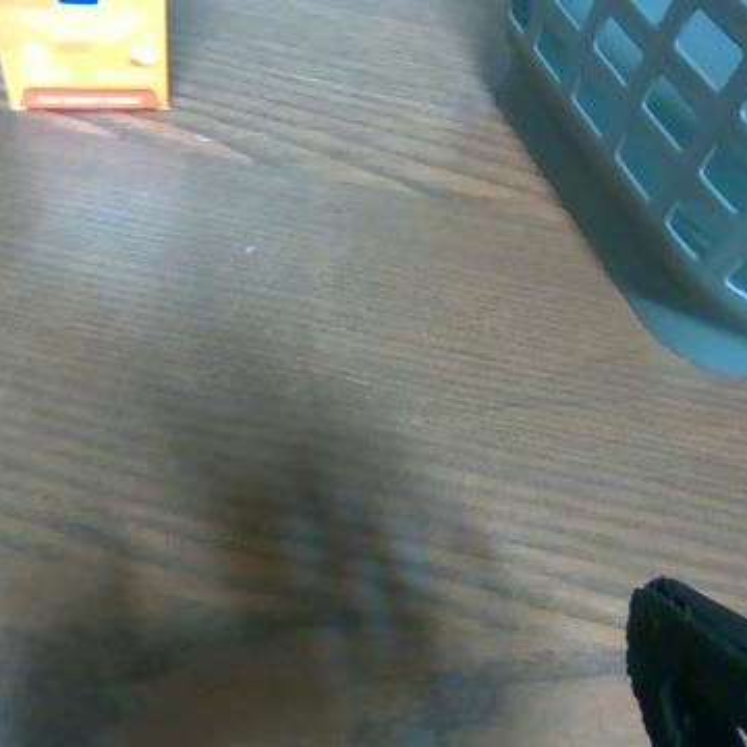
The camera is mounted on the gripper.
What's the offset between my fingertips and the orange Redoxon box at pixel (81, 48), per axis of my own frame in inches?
left: 3.5 inches, then up: 2.8 inches, then forward: 9.0 inches
